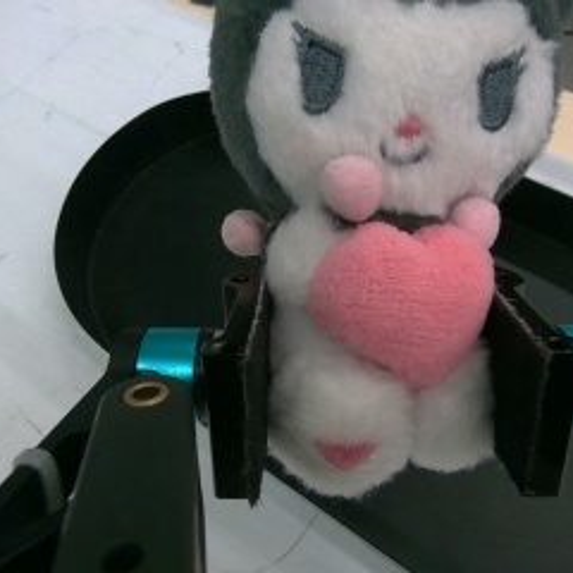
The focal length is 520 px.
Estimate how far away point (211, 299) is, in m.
0.230
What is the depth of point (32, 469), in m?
0.064
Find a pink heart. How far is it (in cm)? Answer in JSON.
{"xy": [402, 292], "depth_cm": 7.7}
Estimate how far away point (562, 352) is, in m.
0.073
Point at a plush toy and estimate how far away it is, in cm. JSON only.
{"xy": [383, 96], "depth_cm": 7.5}
